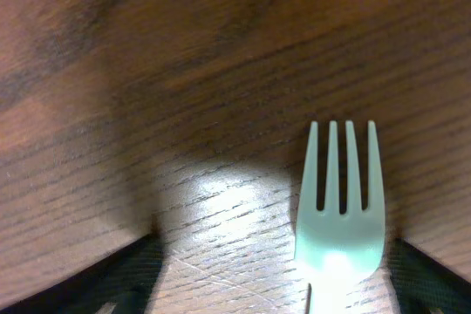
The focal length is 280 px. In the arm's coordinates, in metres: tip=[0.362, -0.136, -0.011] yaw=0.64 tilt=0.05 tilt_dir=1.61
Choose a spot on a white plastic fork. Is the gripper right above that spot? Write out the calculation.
White plastic fork: at (339, 239)
Where the gripper would land: (273, 254)
Error right in the picture ≈ 0.018 m
Error up in the picture ≈ 0.018 m
Picture right, in the arm's axes = (cos(yaw), sin(yaw)) = (cos(0.64), sin(0.64)) = (0.802, 0.597)
Picture up, in the arm's axes = (-sin(yaw), cos(yaw)) = (-0.597, 0.802)
Move = error right * picture right + error up * picture up = 0.018 * (0.802, 0.597) + 0.018 * (-0.597, 0.802) = (0.004, 0.025) m
New position = tip + move = (0.362, -0.136) + (0.004, 0.025) = (0.366, -0.111) m
Length of the move = sqrt(0.004^2 + 0.025^2) = 0.025 m
Lined up (within 0.02 m)? 0.025 >= 0.02, so no
